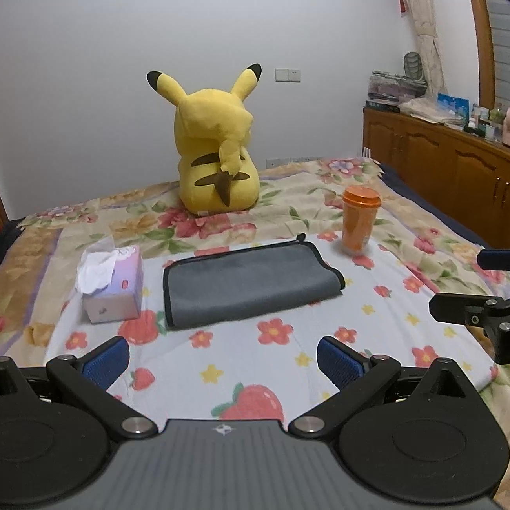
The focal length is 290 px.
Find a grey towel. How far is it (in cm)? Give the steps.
Pixel: (250, 286)
Edges: (163, 300), (328, 264)
Apparent size = sqrt((328 - 163)**2 + (300 - 264)**2) = 169 px
Actual size ~ 30.0 cm
Depth = focal length * actual size / apparent size = 290 * 30.0 / 169 = 51.5 cm
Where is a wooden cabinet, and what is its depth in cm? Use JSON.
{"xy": [458, 173], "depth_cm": 105.2}
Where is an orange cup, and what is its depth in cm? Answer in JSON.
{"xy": [360, 224], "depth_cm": 52.5}
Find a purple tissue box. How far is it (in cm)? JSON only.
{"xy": [113, 286], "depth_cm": 43.4}
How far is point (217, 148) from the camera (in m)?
0.725
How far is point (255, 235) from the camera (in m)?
0.703
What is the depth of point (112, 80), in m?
1.300
